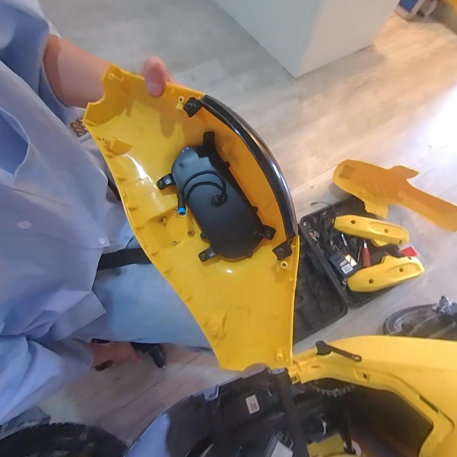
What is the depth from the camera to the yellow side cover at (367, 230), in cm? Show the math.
Edges: (334, 220), (409, 238)
Actual size across the view ≈ 33.2 cm
Size in pixels = √((409 - 334)² + (238 - 220)²) = 77 px
Focal length ≈ 210 px
Distance from the camera = focal length · actual size / size in pixels = 210 · 33.2 / 77 = 90.5 cm
